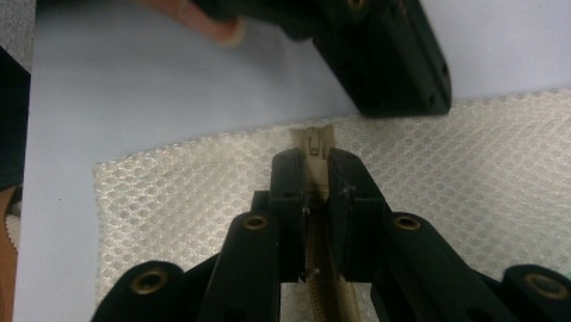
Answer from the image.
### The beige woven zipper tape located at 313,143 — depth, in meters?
Around 0.100 meters.

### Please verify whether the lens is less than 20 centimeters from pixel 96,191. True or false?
True

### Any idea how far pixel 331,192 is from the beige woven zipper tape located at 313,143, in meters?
Approximately 0.018 meters.

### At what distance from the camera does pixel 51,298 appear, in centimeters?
About 10.8 centimeters.

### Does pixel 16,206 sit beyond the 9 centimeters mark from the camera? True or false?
True

